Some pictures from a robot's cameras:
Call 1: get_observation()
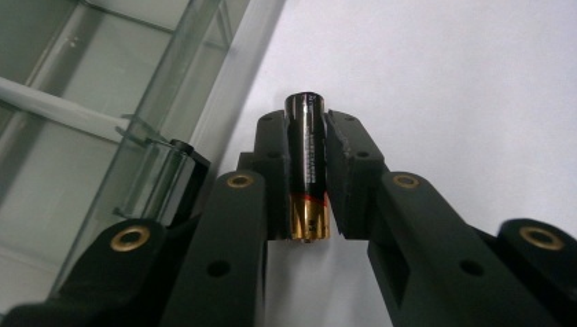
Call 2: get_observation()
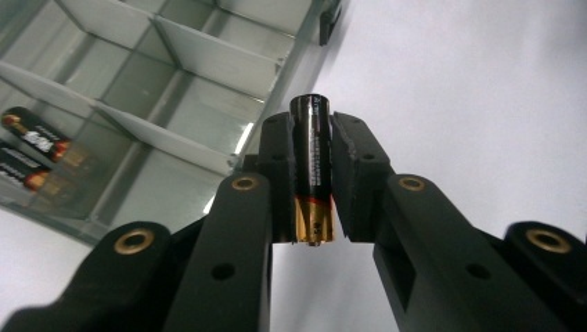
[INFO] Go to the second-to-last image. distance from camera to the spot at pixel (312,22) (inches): 4.9
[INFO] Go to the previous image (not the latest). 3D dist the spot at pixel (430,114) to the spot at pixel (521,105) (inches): 1.5
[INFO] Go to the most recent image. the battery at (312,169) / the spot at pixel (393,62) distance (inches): 5.1
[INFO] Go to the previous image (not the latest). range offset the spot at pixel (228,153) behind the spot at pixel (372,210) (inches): 1.1
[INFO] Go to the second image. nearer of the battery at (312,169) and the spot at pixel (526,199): battery at (312,169)
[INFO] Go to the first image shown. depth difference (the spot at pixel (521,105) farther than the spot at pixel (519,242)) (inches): 2.4
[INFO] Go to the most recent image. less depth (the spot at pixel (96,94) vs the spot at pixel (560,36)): spot at pixel (96,94)
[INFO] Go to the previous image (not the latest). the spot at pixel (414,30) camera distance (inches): 4.9
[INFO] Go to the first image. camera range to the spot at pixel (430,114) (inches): 4.6
